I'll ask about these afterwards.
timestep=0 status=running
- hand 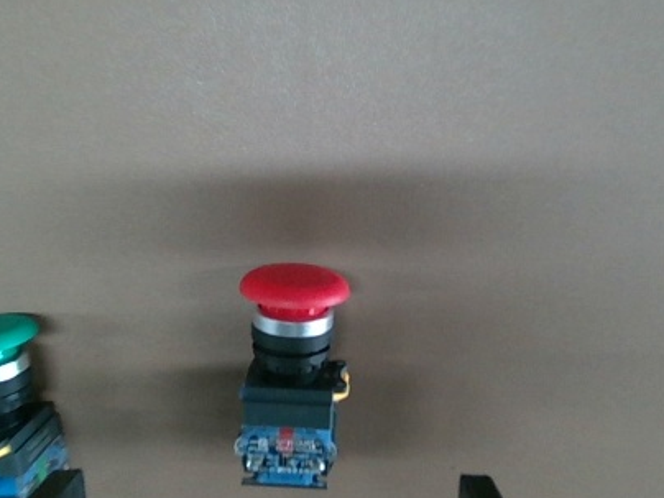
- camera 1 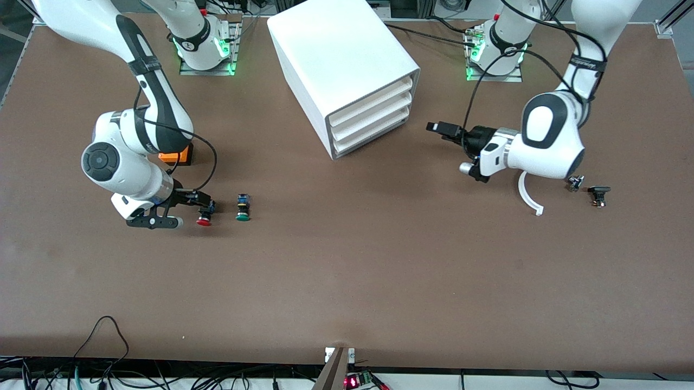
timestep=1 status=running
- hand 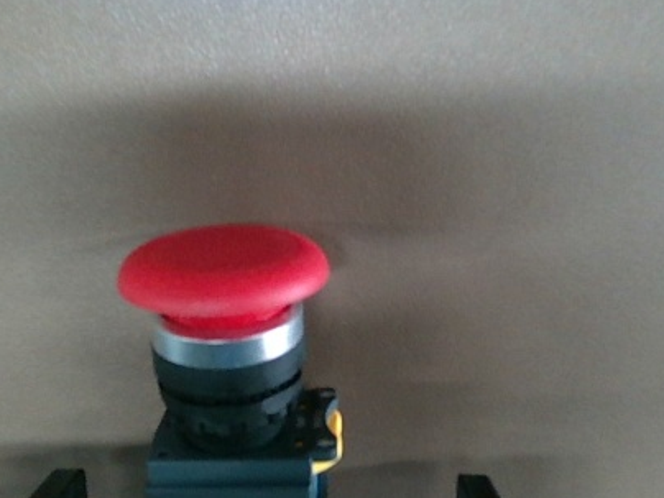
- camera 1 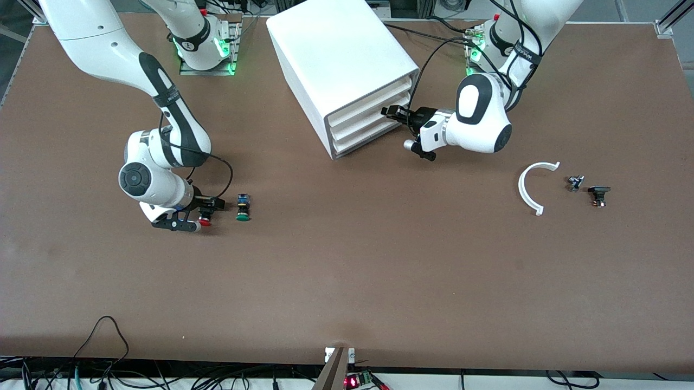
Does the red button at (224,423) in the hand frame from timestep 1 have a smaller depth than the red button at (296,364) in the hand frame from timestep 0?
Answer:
yes
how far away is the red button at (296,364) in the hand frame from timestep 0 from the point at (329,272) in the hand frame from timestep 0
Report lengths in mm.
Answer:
38
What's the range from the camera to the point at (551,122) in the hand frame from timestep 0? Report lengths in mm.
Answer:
235
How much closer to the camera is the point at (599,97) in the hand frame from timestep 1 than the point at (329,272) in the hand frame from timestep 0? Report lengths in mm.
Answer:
110
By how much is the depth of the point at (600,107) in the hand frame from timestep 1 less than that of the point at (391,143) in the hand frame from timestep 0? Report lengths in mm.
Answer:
105
